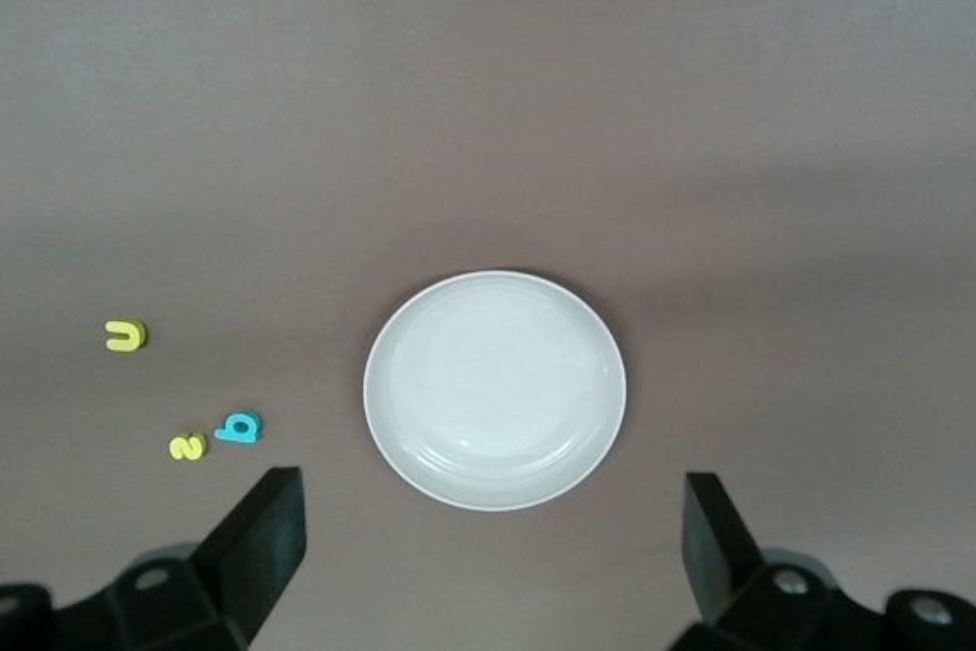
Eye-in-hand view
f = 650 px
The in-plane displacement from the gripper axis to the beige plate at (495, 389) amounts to 2.3 cm to the left and 9.1 cm down.
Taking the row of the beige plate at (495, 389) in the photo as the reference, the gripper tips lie below it.
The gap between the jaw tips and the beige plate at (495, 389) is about 35.5 cm.
